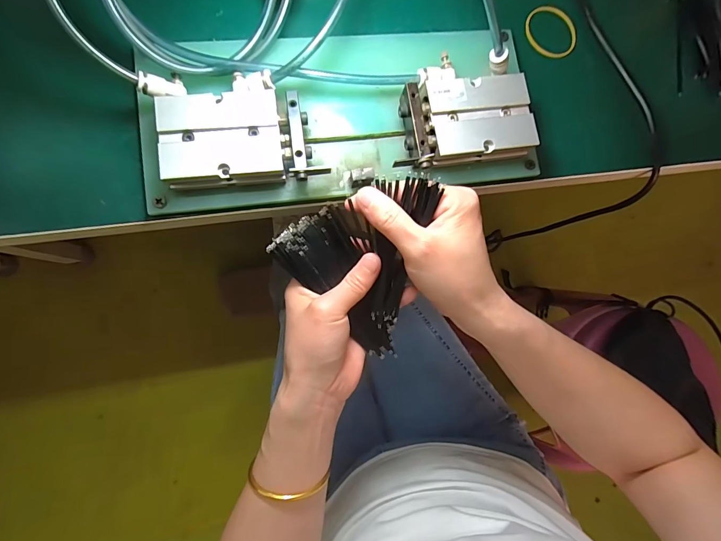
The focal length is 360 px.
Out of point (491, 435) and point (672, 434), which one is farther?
point (491, 435)

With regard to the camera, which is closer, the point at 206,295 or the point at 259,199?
the point at 259,199

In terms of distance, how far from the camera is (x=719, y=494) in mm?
220

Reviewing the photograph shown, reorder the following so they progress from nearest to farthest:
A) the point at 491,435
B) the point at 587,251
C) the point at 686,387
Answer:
the point at 491,435 < the point at 686,387 < the point at 587,251

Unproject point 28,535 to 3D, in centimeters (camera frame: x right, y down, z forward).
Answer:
(-82.1, 65.7, 88.5)

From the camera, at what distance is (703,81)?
0.999 feet

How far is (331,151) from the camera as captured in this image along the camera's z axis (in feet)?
0.826

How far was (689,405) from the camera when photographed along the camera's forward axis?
50.8 centimetres

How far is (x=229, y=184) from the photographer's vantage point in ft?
0.777

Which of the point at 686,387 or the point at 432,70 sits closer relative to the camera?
the point at 432,70

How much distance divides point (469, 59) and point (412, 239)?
165 millimetres

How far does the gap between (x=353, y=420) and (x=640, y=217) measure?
1122mm

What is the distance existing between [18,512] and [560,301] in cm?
142.5

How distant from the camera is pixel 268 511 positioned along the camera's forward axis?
238 millimetres

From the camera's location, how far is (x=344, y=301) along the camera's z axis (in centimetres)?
23.7

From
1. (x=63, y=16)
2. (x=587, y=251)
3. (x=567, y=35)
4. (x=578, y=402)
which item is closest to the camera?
(x=63, y=16)

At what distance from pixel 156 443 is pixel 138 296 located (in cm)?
37.7

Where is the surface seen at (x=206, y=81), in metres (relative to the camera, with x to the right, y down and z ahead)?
(-0.105, -0.130, 0.245)

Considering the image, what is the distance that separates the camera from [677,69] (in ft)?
1.016

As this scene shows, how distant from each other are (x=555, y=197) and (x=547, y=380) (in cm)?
73.3

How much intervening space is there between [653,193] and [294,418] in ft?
4.171

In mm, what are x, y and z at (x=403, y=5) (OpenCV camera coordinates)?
(34, -211, 284)

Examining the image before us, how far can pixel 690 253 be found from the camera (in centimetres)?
110.5
